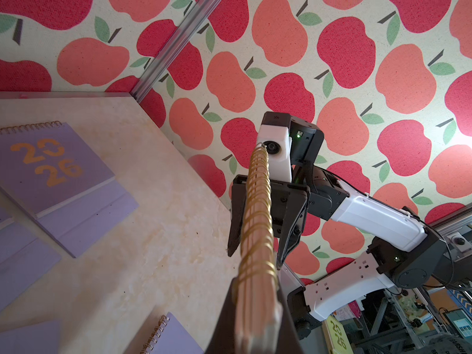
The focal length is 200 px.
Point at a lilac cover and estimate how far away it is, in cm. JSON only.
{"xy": [22, 176], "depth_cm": 29.4}
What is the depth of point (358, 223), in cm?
33.2
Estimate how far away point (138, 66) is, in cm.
61.8
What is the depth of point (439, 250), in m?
0.357
